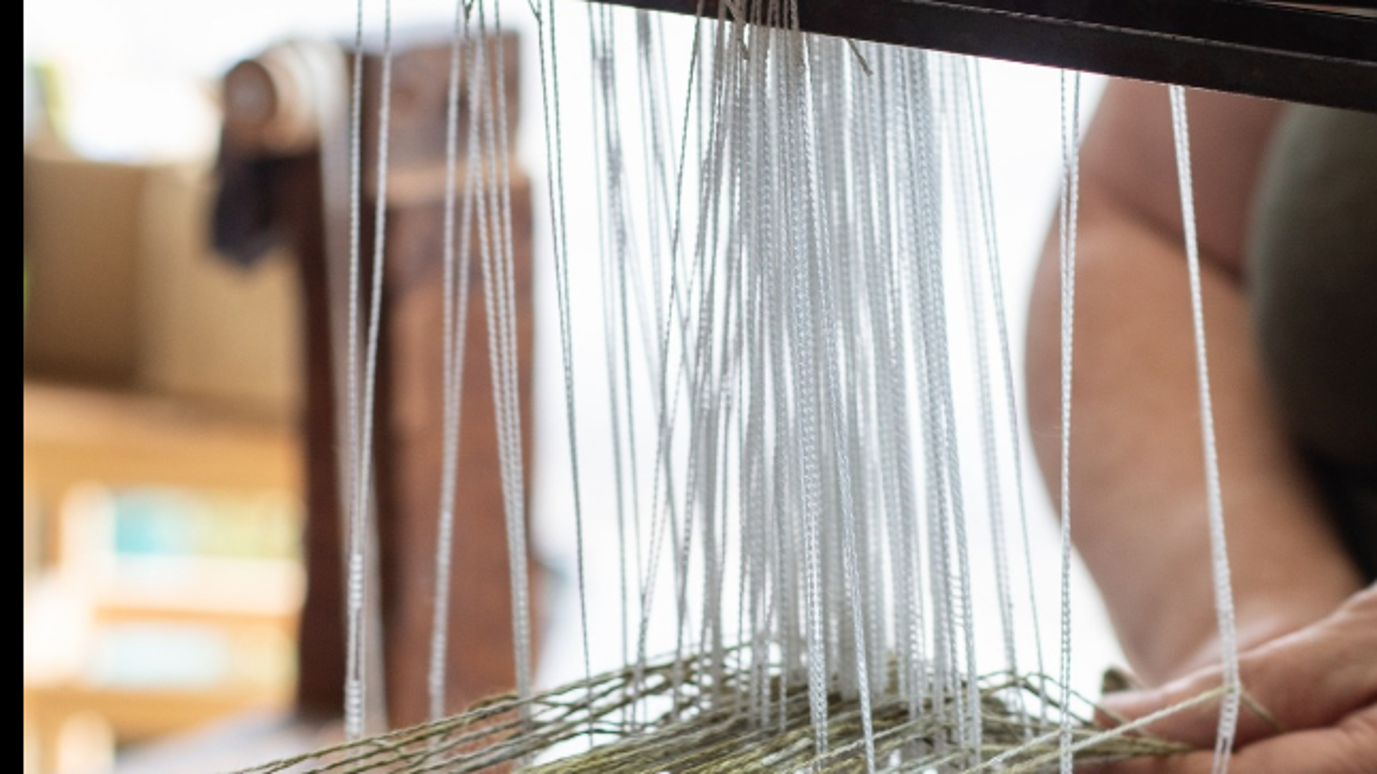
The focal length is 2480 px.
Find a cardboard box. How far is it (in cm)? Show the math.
Pixel: (150, 291)
Opposite edges: (24, 199), (297, 395)
Size in the image = sqrt((297 - 24)^2 + (395 - 199)^2) = 336 px
Physical size ≈ 27.7 cm
Depth = focal length * physical size / size in the image = 2480 * 27.7 / 336 = 204.5 cm
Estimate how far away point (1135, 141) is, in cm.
89.1
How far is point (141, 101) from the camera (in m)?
2.10
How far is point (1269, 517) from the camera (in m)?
0.82
